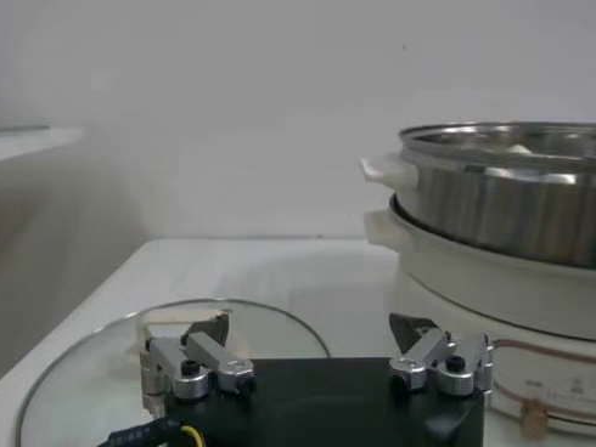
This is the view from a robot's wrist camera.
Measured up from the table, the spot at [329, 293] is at 0 inches.
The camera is 11 inches above the table.
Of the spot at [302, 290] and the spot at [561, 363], the spot at [302, 290] is lower.
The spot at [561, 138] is 8 inches above the table.
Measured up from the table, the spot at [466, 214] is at 7 inches.
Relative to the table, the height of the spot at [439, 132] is 9 inches.
